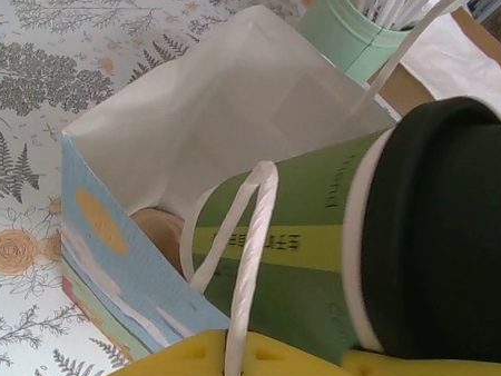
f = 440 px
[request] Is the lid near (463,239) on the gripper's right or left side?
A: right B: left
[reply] A
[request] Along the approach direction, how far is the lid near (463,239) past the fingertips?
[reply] 0.009 metres
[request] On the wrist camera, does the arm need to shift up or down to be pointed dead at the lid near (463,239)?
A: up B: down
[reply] A
